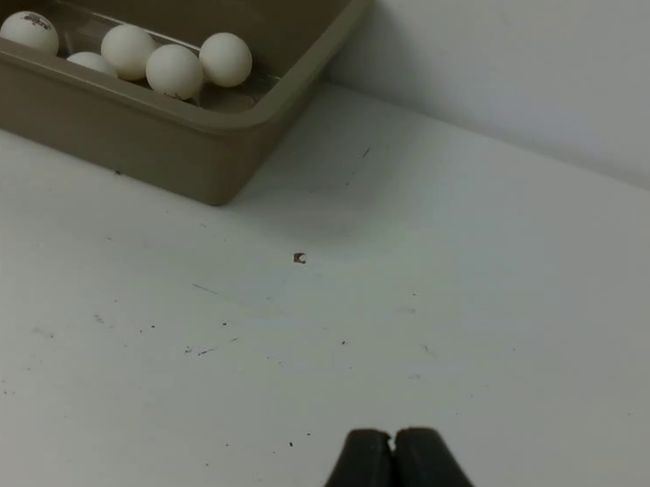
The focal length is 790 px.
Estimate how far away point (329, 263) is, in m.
0.51
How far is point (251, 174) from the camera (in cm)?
53.8
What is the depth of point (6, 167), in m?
0.52
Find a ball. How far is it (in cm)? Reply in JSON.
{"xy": [224, 55], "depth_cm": 59.8}
